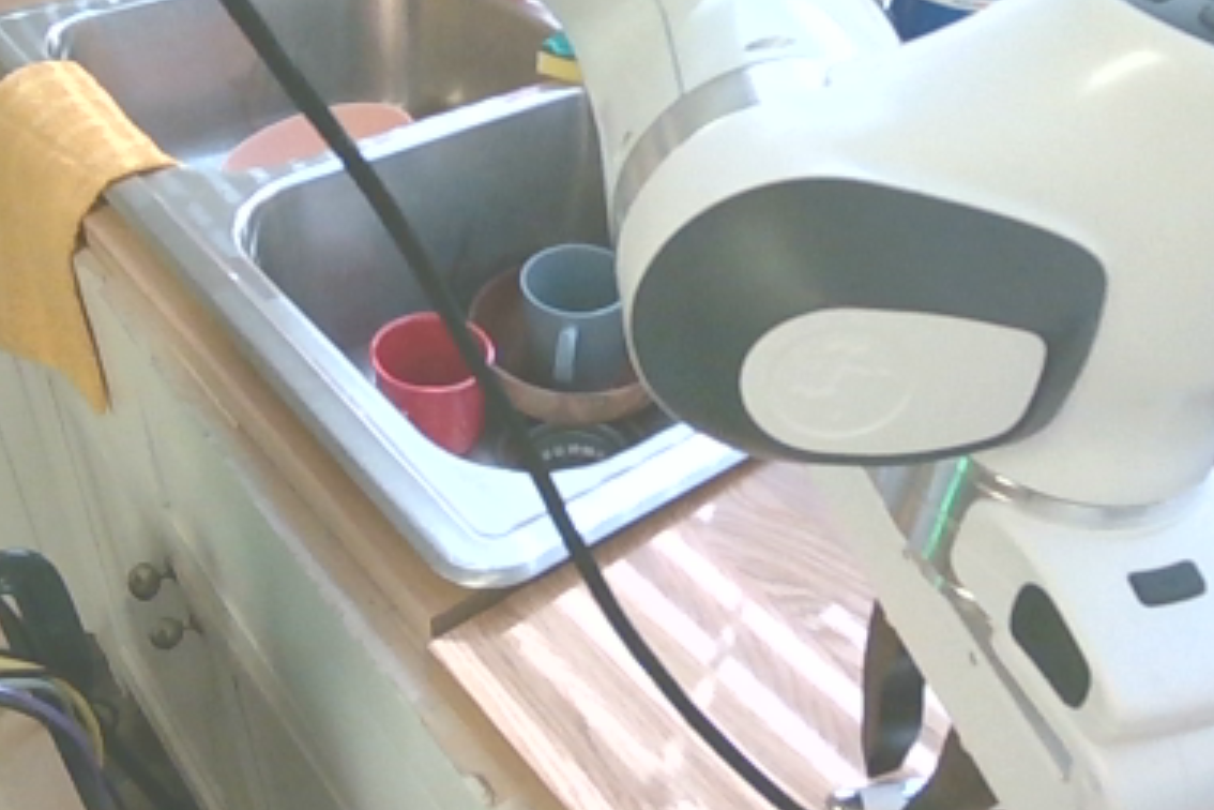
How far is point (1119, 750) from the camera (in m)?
0.331
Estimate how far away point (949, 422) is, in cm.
29.8
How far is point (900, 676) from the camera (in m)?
0.474
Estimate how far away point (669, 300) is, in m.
0.295
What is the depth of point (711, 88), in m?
0.318
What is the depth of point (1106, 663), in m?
0.324
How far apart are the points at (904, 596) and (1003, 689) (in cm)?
5.8
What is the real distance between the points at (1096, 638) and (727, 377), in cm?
12.6
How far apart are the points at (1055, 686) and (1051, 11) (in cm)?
17.7
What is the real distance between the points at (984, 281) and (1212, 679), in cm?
13.3
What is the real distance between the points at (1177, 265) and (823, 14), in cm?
11.0
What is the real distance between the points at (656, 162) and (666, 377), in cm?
5.4
